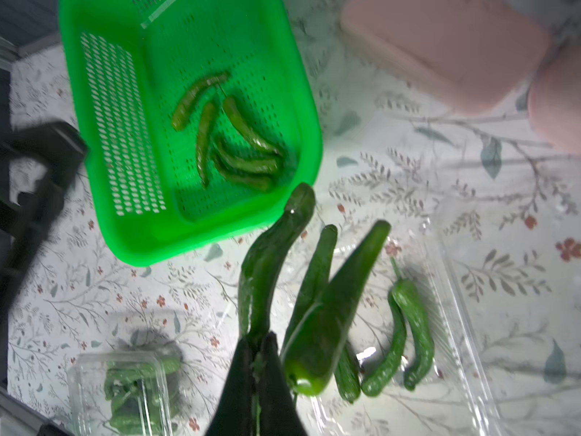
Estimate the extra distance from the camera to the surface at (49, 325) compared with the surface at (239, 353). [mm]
Roughly 349mm

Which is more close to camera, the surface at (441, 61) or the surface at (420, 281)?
The surface at (441, 61)

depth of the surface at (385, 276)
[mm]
Roughly 273mm

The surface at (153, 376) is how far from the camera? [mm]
Roughly 297mm

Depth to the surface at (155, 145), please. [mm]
Roughly 335mm

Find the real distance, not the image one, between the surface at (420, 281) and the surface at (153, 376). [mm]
Roughly 334mm

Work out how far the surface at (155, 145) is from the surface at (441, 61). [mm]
Roughly 346mm

